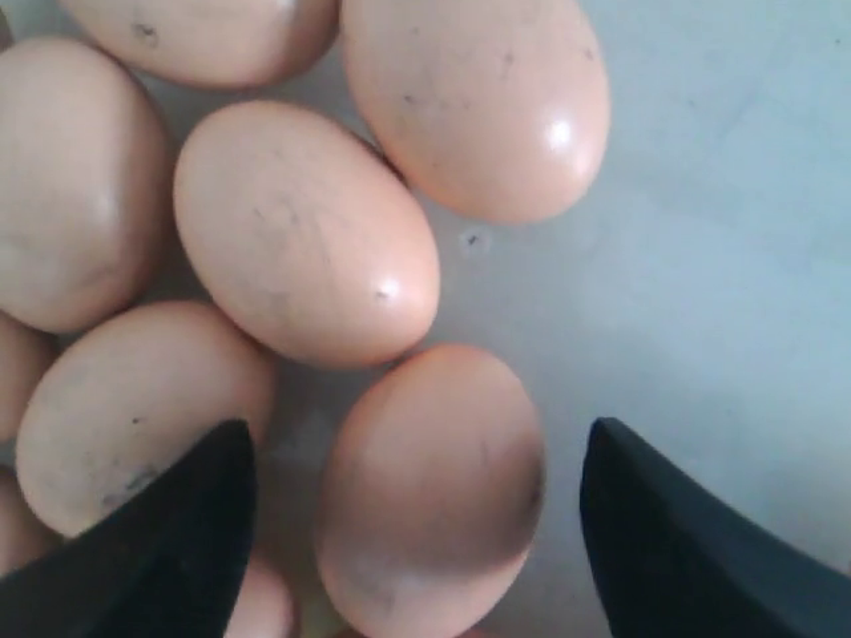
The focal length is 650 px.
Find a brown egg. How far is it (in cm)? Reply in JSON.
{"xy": [431, 492], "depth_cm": 10.8}
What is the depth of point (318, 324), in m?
0.11
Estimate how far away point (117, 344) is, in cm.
12.1
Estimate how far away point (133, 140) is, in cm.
12.3
